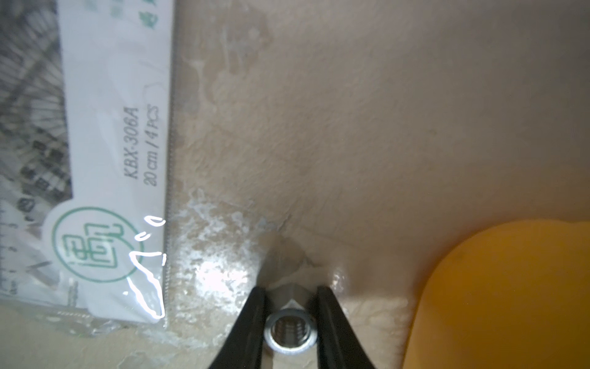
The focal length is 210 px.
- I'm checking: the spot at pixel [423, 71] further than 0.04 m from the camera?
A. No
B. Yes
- B. Yes
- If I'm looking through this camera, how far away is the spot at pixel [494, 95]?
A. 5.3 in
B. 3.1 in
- B. 3.1 in
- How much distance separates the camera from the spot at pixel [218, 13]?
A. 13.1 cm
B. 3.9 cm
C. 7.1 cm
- C. 7.1 cm
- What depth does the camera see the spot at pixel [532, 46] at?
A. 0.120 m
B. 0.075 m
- B. 0.075 m
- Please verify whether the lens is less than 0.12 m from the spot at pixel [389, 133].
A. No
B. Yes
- B. Yes
